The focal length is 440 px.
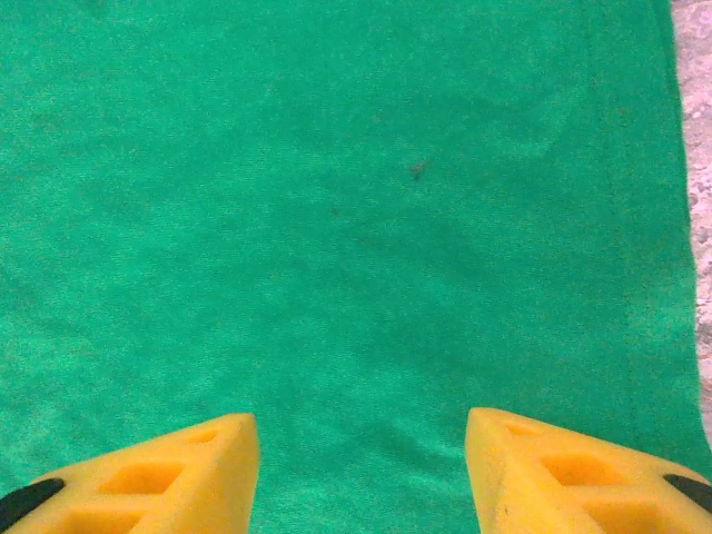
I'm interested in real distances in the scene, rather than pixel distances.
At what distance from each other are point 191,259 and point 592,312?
14.6 cm

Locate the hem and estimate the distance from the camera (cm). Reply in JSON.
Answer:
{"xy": [656, 223], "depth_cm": 13.6}

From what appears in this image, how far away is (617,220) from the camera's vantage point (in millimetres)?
139

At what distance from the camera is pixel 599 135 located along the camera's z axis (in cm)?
14.0

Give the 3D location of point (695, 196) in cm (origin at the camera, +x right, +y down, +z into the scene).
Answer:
(10.6, -2.2, 13.5)

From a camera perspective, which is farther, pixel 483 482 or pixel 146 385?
pixel 146 385

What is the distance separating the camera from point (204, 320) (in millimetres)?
169

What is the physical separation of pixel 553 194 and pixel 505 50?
0.051 meters

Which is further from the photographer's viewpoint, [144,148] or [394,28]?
[144,148]

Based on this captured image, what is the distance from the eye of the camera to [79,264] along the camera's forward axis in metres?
0.182

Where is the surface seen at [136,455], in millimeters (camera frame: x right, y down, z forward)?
(-37, 31, 72)

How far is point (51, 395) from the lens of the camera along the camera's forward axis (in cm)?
18.5

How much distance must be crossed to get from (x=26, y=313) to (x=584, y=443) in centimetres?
21.6

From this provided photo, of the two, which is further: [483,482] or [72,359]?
[72,359]

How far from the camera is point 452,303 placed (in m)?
0.149

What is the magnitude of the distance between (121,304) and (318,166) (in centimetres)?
9.9

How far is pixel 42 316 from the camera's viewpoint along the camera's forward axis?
18.6 centimetres

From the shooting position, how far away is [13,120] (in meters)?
0.189
